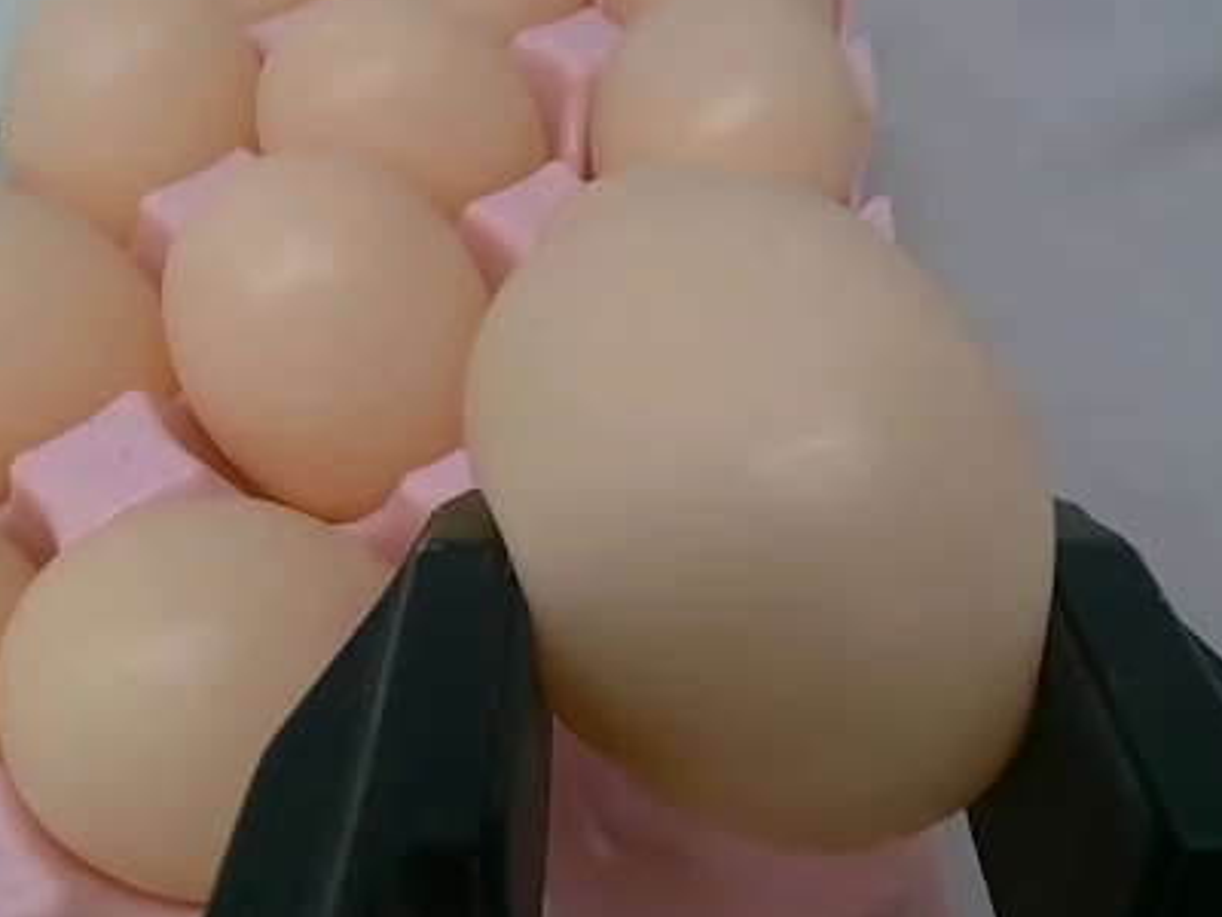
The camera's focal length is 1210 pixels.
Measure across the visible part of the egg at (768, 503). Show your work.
True size ≈ 3.4 cm
Opposite edges: (524, 585), (1025, 417)
Size in the image = √((1025 − 524)² + (585 − 417)²) = 528 px
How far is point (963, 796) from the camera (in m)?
0.076
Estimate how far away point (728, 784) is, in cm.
7.4
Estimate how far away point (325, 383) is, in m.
0.133
